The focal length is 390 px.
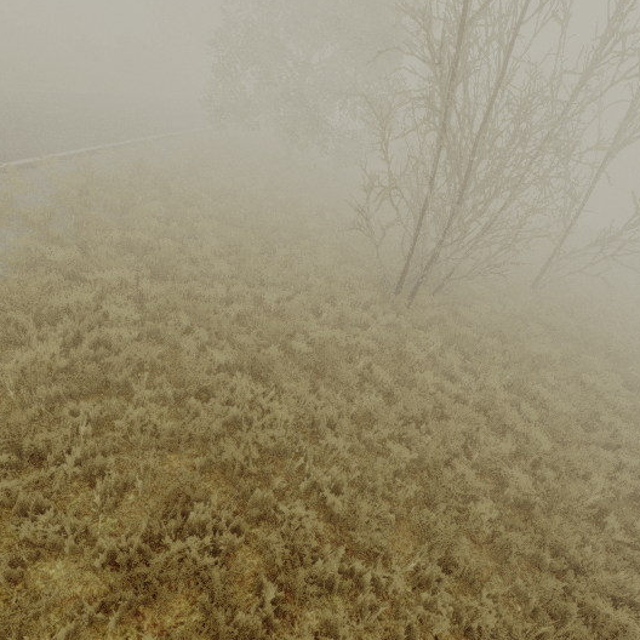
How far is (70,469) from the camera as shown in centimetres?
427

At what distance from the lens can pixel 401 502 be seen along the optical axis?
18.7 ft

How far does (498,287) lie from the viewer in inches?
552

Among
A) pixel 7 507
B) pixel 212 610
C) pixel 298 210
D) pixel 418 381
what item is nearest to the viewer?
pixel 212 610

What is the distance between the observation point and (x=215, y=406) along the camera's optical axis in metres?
5.69

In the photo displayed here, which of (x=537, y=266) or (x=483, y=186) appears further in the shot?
(x=537, y=266)

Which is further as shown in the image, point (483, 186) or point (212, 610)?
point (483, 186)

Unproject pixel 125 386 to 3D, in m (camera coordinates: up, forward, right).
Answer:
(-1.02, 5.94, -3.00)

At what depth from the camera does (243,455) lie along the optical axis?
16.4ft

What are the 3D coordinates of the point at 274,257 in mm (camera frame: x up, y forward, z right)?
(1780, 11088, -1302)

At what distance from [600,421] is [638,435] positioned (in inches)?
28.7

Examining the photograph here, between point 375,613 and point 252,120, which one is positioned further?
point 252,120

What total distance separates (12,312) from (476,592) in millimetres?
7641

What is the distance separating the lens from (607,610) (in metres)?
4.51

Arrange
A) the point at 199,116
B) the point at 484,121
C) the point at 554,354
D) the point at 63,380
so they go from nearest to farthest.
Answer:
the point at 63,380, the point at 484,121, the point at 554,354, the point at 199,116

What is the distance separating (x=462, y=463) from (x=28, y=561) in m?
5.42

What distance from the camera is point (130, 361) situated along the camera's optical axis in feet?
19.5

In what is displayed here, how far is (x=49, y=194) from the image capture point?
10353 millimetres

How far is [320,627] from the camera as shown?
13.3 ft

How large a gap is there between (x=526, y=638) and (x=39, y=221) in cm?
1138

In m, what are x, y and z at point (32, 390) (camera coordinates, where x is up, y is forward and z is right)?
(-0.93, 5.05, -3.78)
